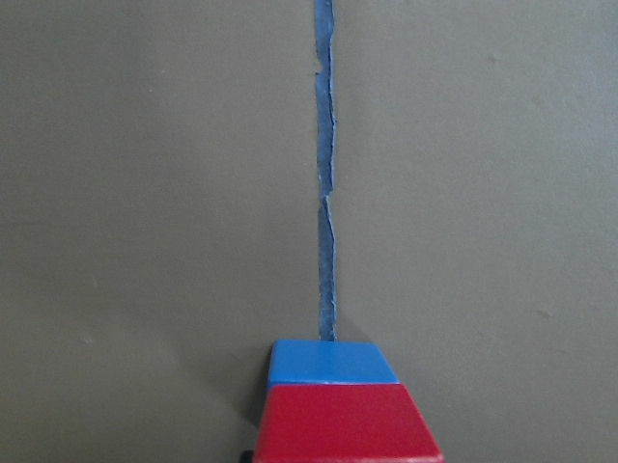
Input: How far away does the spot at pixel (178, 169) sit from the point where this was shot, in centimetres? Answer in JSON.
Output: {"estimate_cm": 21.0}
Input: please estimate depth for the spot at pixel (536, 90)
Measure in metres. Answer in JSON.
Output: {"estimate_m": 0.216}
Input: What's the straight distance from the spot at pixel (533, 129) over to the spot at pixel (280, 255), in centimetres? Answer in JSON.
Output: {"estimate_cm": 13.6}
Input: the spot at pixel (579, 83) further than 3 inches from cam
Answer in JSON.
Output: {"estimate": true}
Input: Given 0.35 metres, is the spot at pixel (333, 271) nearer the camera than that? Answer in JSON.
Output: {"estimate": true}
